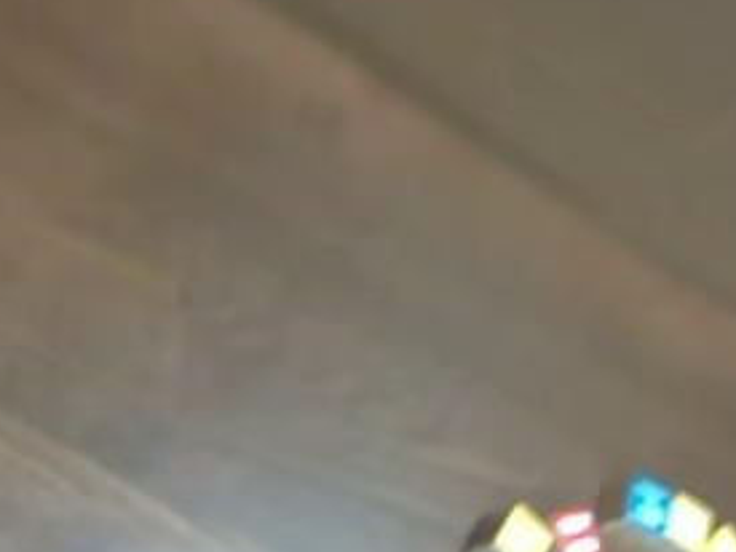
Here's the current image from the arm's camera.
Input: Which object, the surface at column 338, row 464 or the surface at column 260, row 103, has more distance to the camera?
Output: The surface at column 260, row 103
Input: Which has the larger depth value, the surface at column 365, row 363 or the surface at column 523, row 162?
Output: The surface at column 523, row 162
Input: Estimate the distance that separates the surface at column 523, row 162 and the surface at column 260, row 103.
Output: Roughly 21.8 cm
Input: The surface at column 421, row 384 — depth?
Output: Roughly 56.9 cm
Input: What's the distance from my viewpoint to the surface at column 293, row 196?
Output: Roughly 59.9 cm
